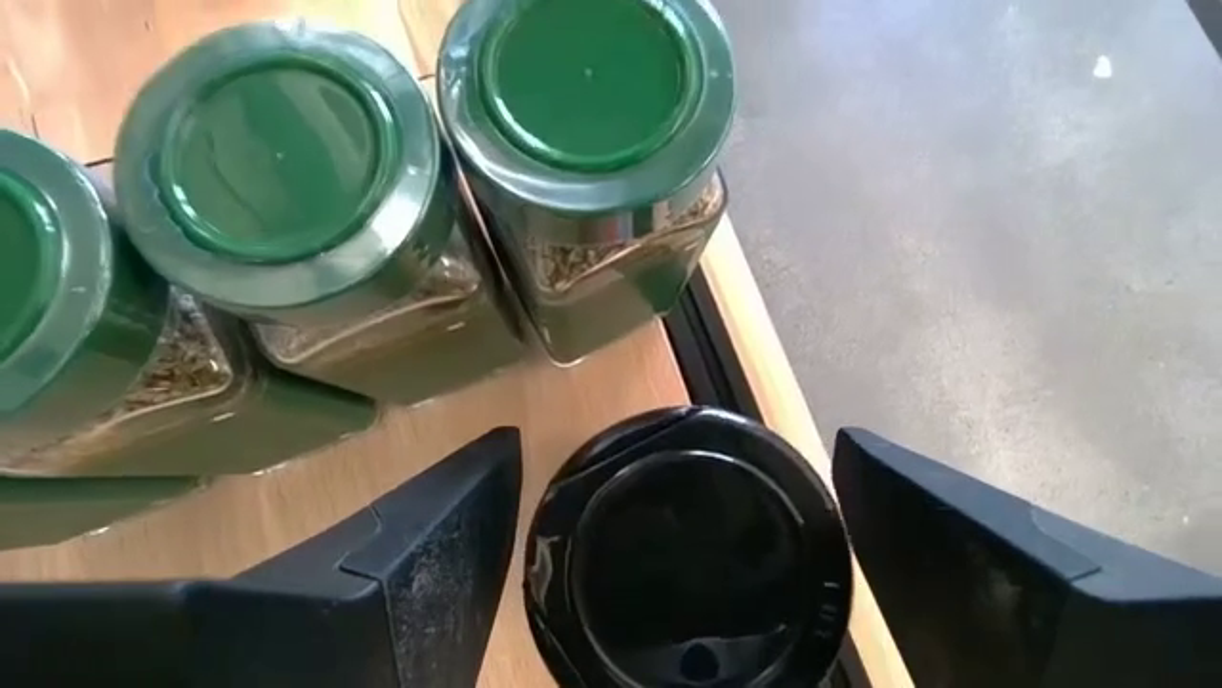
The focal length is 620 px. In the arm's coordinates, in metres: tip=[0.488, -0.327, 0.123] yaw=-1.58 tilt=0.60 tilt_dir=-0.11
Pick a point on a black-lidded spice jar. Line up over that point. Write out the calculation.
Black-lidded spice jar: at (688, 545)
Where the gripper would land: (684, 456)
Gap right in the image ≈ -0.004 m
Gap up in the image ≈ -0.014 m
Image right, in the arm's axes = (cos(yaw), sin(yaw)) = (cos(-1.58), sin(-1.58)) = (-0.009, -1.000)
Image up, in the arm's axes = (-sin(yaw), cos(yaw)) = (1.000, -0.009)
Move = gap right · image right + gap up · image up = -0.004 · (-0.009, -1.000) + (-0.014) · (1.000, -0.009) = (-0.014, 0.004) m
Target = tip + move = (0.488, -0.327) + (-0.014, 0.004) = (0.474, -0.323) m
Distance to move = √((-0.014)² + 0.004²) = 0.015 m
Already lined up (within 0.02 m)? 0.015 < 0.02, so yes
